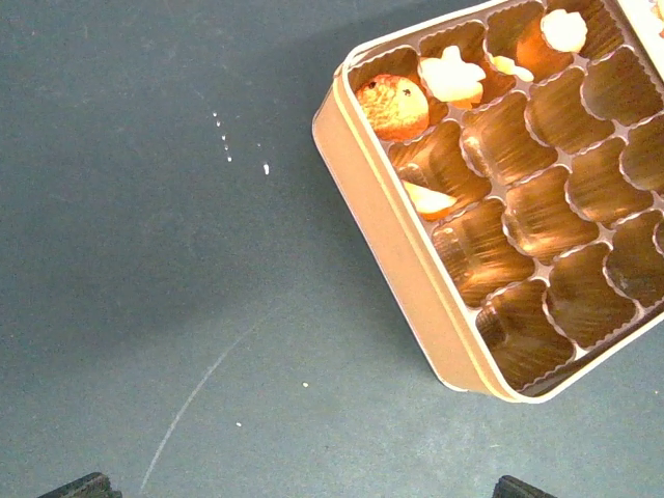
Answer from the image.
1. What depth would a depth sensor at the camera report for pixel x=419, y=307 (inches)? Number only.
9.1
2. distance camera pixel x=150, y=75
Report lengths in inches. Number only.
9.4
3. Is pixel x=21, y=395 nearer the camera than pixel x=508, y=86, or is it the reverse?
pixel x=21, y=395
